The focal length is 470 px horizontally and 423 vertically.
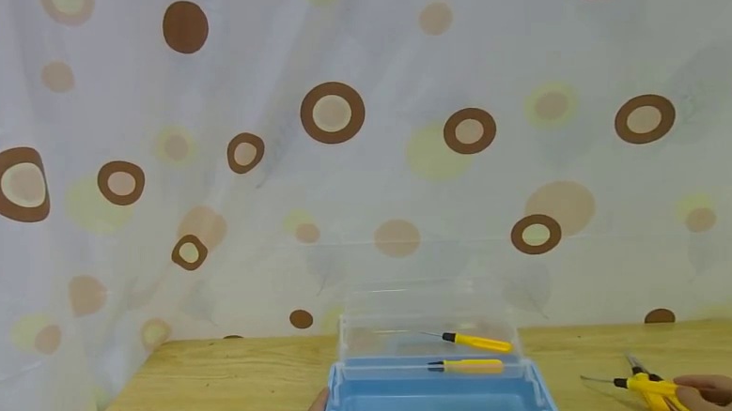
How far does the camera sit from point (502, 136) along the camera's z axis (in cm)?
71.8

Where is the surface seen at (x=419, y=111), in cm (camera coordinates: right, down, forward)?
(7.6, -15.4, 71.6)

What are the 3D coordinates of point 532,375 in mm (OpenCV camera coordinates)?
(200, 230, 584)

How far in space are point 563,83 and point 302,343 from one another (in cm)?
61.7

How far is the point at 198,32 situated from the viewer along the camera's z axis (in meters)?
0.64

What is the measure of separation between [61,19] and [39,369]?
51.1 centimetres

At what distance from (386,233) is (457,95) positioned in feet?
0.85

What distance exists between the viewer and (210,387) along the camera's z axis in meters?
0.71

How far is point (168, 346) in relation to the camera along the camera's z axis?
845mm

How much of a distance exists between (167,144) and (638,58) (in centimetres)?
66.9

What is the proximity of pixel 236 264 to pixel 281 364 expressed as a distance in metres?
0.21

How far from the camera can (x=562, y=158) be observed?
2.382ft

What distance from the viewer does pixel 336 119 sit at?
0.72 m

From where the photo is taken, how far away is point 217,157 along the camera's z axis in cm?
72.2

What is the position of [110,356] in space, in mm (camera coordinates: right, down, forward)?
(-431, 283, 727)

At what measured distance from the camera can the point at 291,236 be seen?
78.8 centimetres

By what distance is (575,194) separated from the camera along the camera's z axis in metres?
0.75
